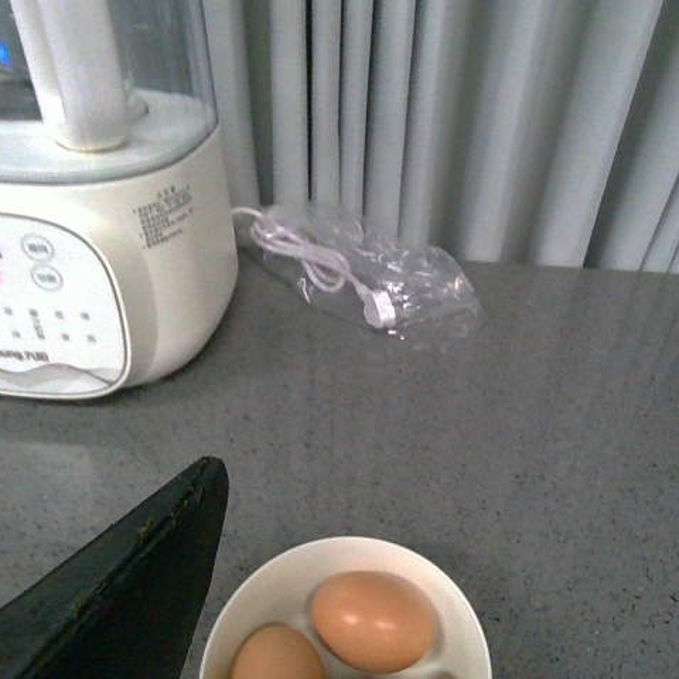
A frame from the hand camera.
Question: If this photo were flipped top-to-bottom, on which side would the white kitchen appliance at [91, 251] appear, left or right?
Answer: Left

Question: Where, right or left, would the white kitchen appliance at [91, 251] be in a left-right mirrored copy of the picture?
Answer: Right

